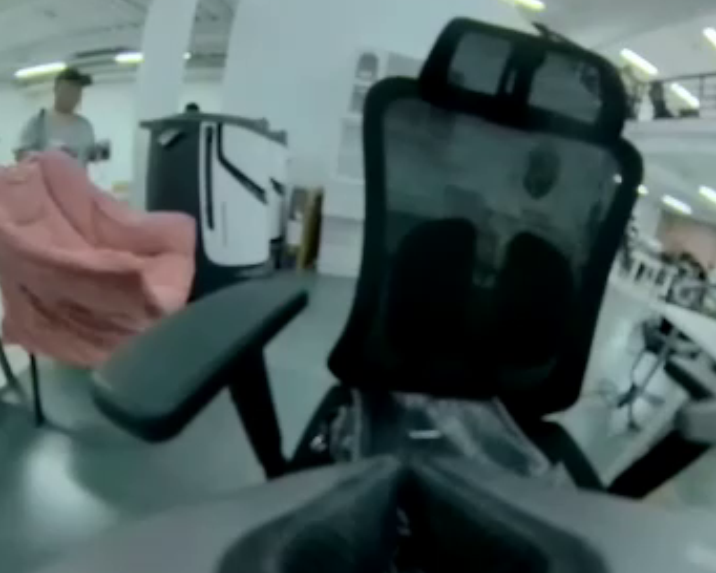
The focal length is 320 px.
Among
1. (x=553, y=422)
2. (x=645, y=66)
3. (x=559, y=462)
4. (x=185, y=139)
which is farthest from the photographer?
(x=645, y=66)

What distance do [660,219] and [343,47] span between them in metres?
5.530

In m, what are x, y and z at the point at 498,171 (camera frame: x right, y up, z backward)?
(0.236, 0.201, -0.493)

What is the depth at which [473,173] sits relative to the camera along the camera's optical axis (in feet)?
1.638

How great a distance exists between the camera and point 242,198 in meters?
1.695

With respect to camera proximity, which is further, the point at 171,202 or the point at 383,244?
the point at 171,202

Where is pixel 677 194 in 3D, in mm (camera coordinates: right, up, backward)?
(5132, 1616, -3582)

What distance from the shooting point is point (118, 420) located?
0.147 metres

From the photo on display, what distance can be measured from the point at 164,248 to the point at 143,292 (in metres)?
0.437

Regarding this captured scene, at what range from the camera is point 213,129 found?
1506mm

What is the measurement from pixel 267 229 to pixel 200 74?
3520 mm

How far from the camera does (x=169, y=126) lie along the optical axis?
4.690 ft

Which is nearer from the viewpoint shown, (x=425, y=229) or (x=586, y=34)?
(x=425, y=229)

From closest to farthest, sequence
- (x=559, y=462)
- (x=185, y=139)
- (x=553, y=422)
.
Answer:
(x=559, y=462) → (x=553, y=422) → (x=185, y=139)

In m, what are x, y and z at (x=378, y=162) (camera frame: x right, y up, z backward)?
(0.033, 0.214, -0.529)

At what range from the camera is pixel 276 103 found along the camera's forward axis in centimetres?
243.3

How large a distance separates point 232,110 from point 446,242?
2.698 metres

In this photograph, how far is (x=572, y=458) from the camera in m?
0.428

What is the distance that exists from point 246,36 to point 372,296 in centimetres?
292.7

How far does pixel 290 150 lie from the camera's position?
2525 millimetres

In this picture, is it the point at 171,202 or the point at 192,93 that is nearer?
the point at 171,202

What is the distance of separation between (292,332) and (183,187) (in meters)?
0.960

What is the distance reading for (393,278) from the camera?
1.694ft
